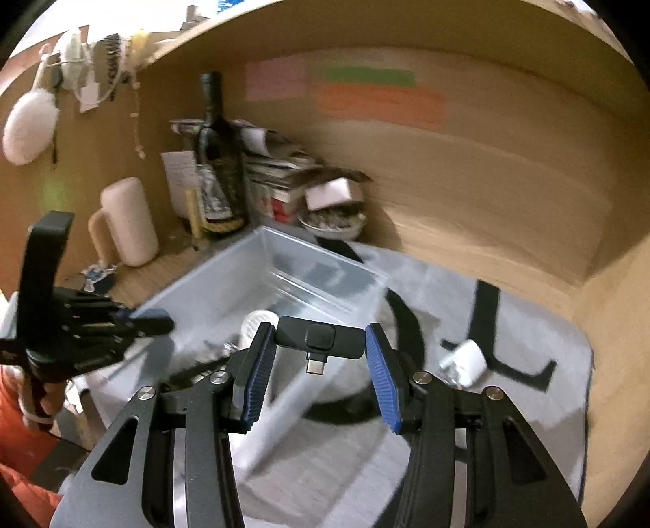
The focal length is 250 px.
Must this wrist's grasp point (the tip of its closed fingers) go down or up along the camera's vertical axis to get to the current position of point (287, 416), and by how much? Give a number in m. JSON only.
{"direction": "down", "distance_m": 0.092}

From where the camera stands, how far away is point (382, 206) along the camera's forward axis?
41.6 centimetres

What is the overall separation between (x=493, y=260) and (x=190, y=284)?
438 millimetres

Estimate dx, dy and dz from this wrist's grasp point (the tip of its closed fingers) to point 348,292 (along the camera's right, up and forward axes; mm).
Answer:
(31, 12, 139)

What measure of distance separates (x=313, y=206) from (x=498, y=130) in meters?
0.32

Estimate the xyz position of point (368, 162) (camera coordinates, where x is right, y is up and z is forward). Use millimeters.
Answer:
(84, 179, 388)

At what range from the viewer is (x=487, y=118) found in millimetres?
244

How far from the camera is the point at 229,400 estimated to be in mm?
70

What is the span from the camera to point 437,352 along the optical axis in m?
0.24

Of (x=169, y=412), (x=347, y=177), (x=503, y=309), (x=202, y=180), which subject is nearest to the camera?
(x=169, y=412)

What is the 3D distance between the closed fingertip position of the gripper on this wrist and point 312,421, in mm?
114

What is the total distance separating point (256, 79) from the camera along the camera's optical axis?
38.9 cm

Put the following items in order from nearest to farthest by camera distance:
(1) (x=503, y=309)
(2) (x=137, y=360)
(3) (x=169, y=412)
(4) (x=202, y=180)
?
(3) (x=169, y=412)
(2) (x=137, y=360)
(1) (x=503, y=309)
(4) (x=202, y=180)

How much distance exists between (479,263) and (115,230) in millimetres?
621

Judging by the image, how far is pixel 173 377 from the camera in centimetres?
18.4

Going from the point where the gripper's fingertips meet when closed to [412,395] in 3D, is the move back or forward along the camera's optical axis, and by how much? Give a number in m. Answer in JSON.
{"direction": "back", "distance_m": 0.058}

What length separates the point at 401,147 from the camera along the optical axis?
0.34m

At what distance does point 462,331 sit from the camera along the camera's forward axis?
0.26 m

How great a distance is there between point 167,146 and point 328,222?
1.179 feet

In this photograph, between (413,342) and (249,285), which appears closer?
(413,342)

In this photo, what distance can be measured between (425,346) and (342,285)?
11.7cm

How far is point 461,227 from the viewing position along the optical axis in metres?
0.35

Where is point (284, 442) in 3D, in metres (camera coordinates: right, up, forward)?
(-0.029, -0.145, 0.174)

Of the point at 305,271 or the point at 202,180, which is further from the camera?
the point at 202,180

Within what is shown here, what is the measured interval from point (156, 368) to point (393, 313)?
284 millimetres

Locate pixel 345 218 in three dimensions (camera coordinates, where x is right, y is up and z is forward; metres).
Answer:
(0.043, 0.081, 0.385)

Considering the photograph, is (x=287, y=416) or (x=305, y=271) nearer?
(x=287, y=416)
